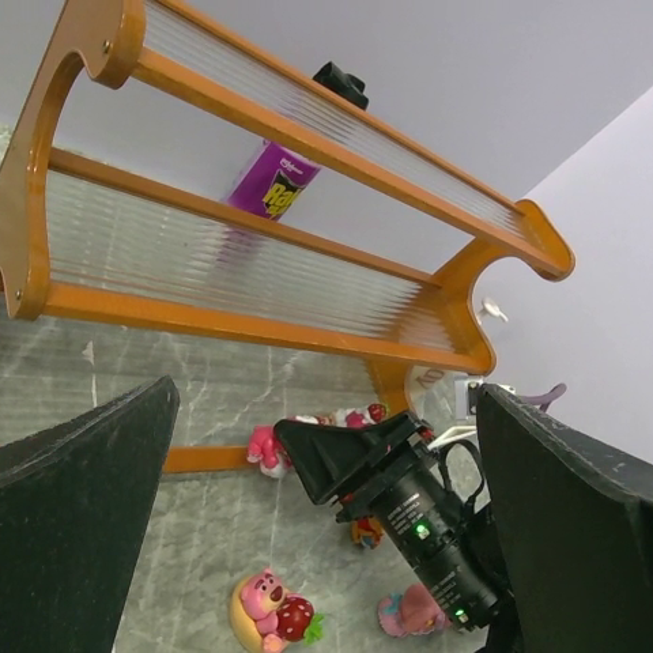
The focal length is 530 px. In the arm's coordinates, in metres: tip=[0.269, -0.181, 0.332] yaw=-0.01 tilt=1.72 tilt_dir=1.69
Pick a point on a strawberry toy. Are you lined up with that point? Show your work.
Strawberry toy: pixel (297, 619)
Where the gripper would land if lowered vertically: below the image
Offset right in the image ≈ 0.176 m
Offset up in the image ≈ 0.068 m
Image right, in the arm's axes = (cos(yaw), sin(yaw)) = (cos(-0.01), sin(-0.01)) = (1.000, -0.010)
Image up, in the arm's axes = (-sin(yaw), cos(yaw)) = (0.010, 1.000)
Move = offset right × image right + offset up × image up = 0.176 × (1.000, -0.010) + 0.068 × (0.010, 1.000) = (0.177, 0.066) m
Target = tip + move = (0.269, -0.181) + (0.177, 0.066) = (0.446, -0.115) m
Distance to move = √(0.177² + 0.066²) = 0.189 m
Lined up (within 0.02 m)? 0.189 ≥ 0.02, so no
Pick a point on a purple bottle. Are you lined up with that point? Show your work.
Purple bottle: pixel (279, 173)
Where the gripper would land if lowered vertically: below the image
Offset right in the image ≈ 0.018 m
Offset up in the image ≈ 0.414 m
Image right, in the arm's axes = (cos(yaw), sin(yaw)) = (cos(-0.01), sin(-0.01)) = (1.000, -0.010)
Image up, in the arm's axes = (-sin(yaw), cos(yaw)) = (0.010, 1.000)
Move = offset right × image right + offset up × image up = 0.018 × (1.000, -0.010) + 0.414 × (0.010, 1.000) = (0.022, 0.414) m
Target = tip + move = (0.269, -0.181) + (0.022, 0.414) = (0.291, 0.233) m
Distance to move = √(0.022² + 0.414²) = 0.415 m
Lined up (within 0.02 m)? 0.415 ≥ 0.02, so no
